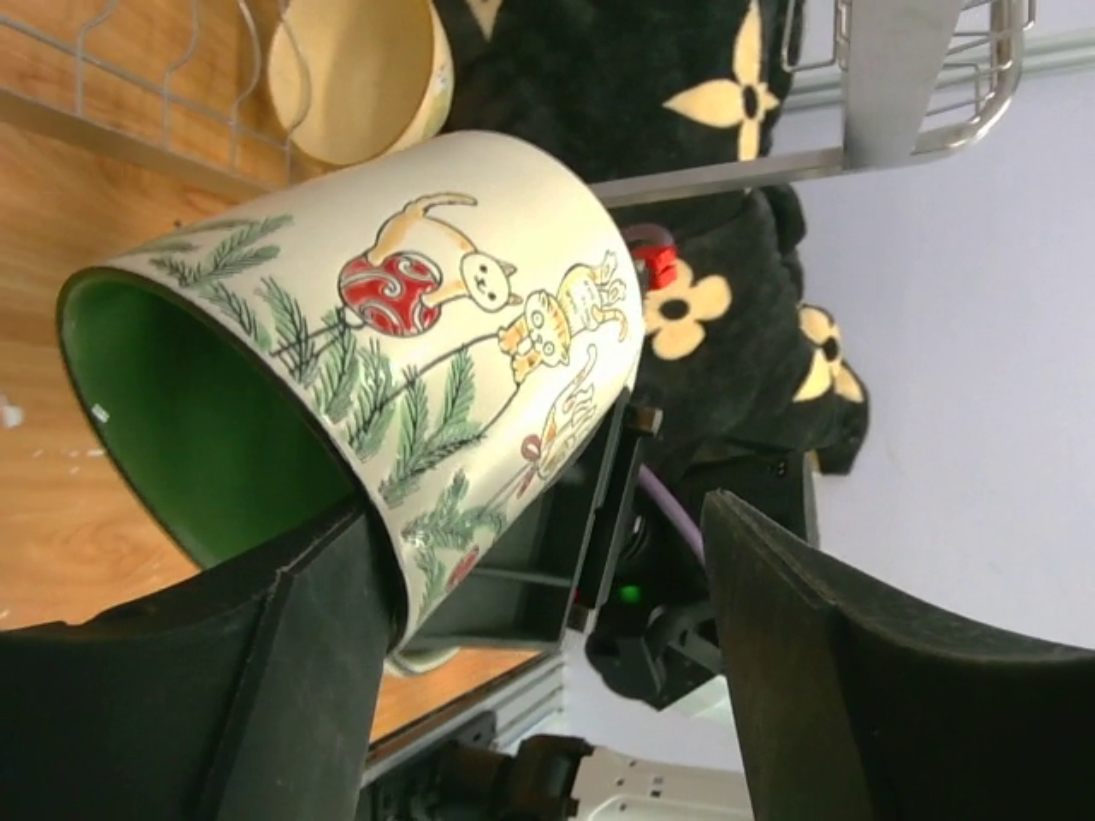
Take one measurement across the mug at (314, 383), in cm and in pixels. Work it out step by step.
Physical span ≈ 13.7 cm
Endpoints: (193, 559), (487, 134)
Span in the image = √((487 - 193)² + (559 - 134)²) = 517 px
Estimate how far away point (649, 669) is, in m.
0.34
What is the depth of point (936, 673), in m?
0.06
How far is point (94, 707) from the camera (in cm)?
5.2
